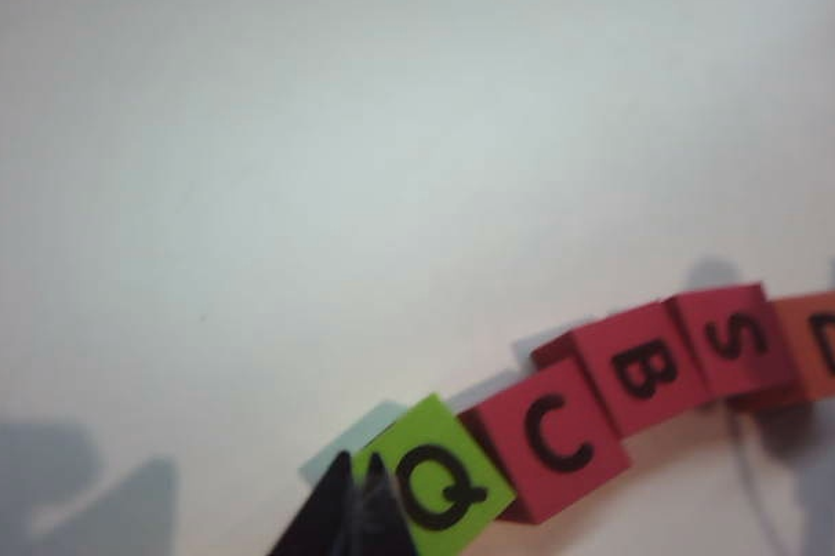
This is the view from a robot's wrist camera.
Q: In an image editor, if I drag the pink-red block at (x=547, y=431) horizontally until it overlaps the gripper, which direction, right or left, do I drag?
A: Left
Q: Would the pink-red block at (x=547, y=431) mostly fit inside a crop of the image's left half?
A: No
